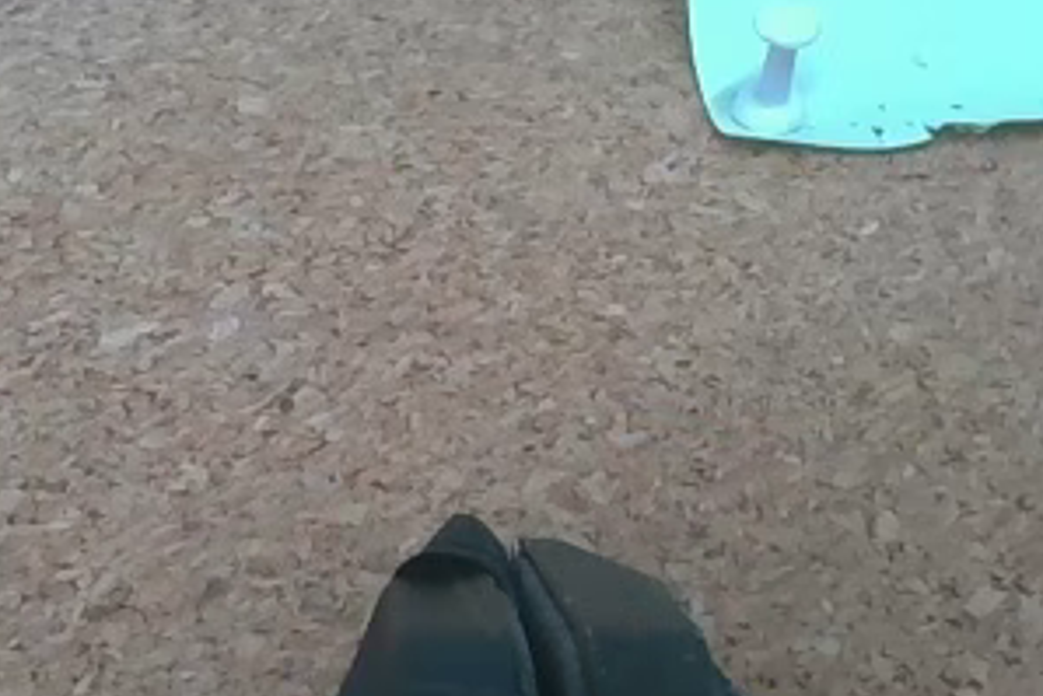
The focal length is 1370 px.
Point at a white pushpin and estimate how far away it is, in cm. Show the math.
Pixel: (789, 33)
Edges: (761, 132), (790, 6)
Span in pixels = √((790 - 761)² + (132 - 6)²) = 129 px
Real span ≈ 1.4 cm
Depth = focal length · real span / span in pixels = 1370 · 1.4 / 129 = 14.9 cm
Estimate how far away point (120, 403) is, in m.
0.116
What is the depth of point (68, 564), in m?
0.106
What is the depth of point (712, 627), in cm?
10.4
